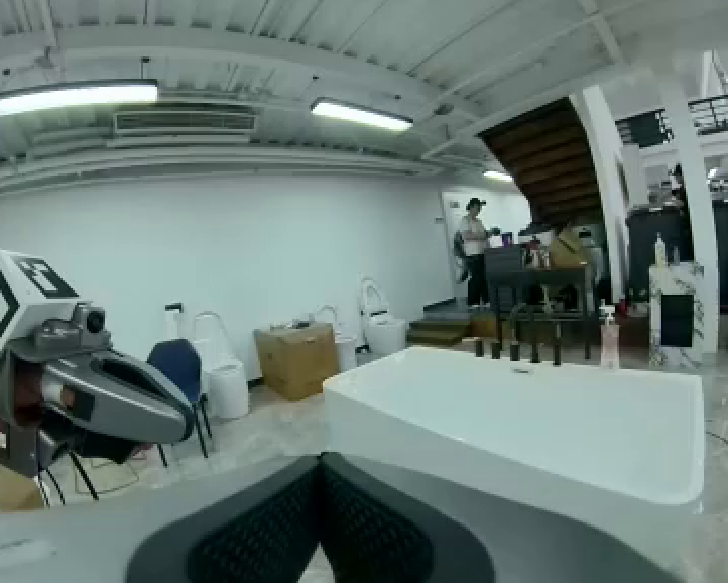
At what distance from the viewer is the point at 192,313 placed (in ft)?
9.446

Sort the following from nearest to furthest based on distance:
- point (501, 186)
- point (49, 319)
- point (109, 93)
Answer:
point (49, 319), point (109, 93), point (501, 186)

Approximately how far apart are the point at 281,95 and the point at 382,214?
2319 mm

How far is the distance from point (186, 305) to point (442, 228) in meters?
4.253

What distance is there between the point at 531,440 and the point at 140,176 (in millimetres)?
3547

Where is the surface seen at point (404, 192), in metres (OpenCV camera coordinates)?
(0.663, -1.591, 4.841)

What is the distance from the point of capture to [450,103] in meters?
2.718

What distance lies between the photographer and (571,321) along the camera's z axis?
2.704 metres

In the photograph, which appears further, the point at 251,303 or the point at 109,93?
the point at 251,303

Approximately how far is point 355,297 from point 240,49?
3097mm

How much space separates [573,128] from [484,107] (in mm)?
1235

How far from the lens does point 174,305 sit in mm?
2739

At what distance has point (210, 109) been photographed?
2278 millimetres

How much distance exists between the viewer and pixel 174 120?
217.1cm

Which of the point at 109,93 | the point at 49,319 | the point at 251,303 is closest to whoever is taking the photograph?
the point at 49,319

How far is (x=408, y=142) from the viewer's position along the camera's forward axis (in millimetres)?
4239

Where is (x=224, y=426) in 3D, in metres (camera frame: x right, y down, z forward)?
(-1.153, 1.138, 2.240)

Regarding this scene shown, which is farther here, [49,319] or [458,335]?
[458,335]

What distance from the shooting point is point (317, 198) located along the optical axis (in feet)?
12.758

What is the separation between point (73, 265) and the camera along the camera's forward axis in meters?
2.195

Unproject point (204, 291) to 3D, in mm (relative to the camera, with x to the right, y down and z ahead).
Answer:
(-1692, -15, 2972)

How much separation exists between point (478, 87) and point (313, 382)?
3.570 metres

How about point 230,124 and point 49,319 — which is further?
point 230,124
